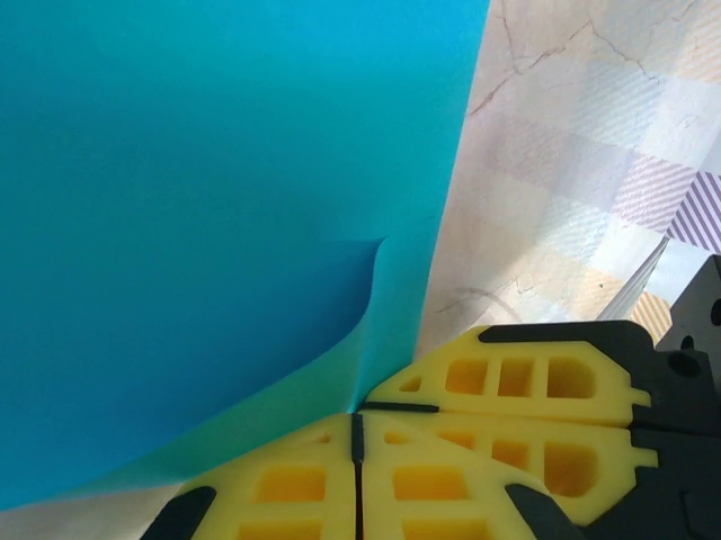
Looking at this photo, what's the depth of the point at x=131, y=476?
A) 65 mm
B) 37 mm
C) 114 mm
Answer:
A)
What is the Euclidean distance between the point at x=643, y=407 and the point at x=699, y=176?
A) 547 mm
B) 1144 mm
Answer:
A)
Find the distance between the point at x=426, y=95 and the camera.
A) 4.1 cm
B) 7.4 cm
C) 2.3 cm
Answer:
B)
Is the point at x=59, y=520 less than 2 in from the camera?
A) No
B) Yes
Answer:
A)
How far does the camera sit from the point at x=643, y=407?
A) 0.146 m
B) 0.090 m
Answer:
B)
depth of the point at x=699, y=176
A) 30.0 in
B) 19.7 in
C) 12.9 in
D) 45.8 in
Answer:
B)
